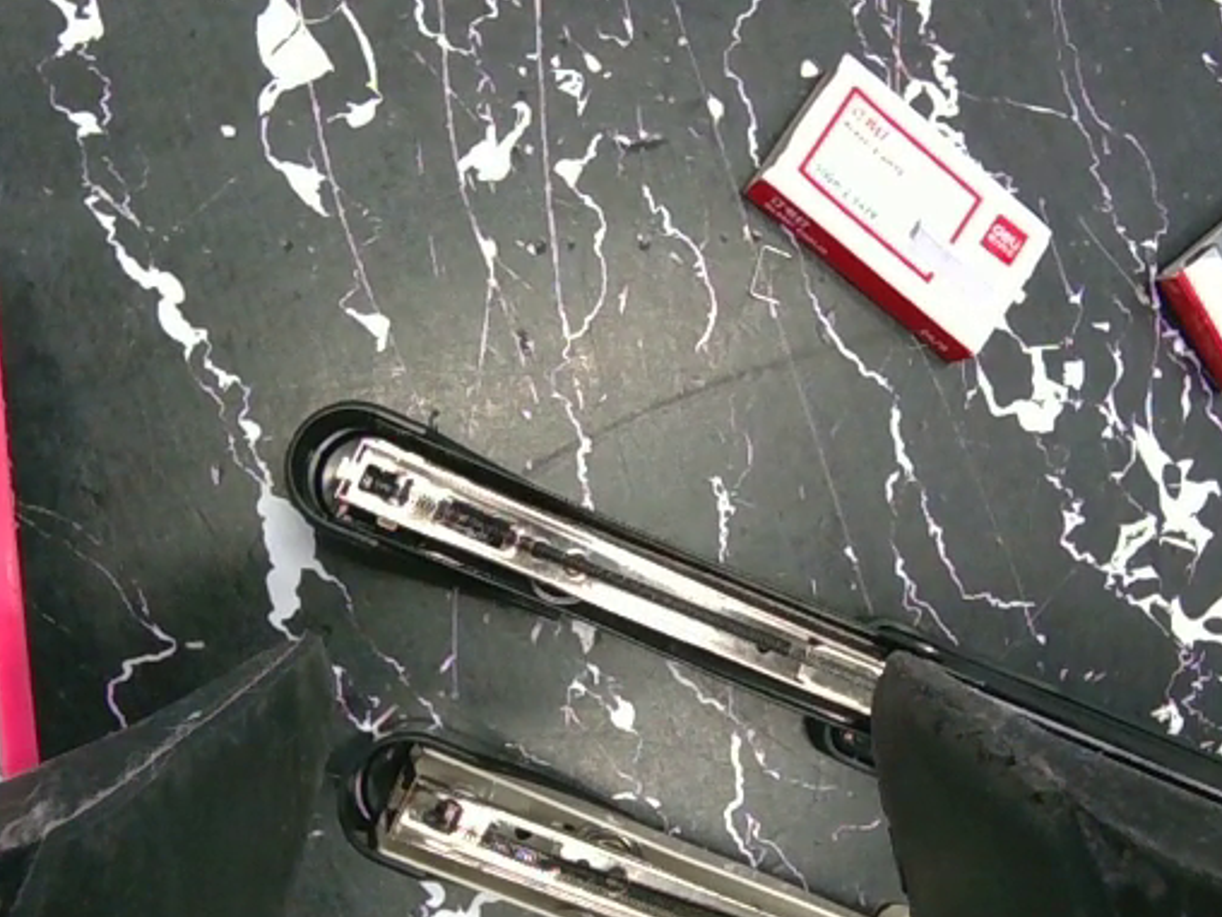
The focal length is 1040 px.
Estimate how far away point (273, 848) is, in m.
0.128
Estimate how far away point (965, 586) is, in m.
0.265
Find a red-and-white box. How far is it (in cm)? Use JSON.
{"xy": [908, 217], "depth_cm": 24.8}
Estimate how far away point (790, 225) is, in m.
0.249
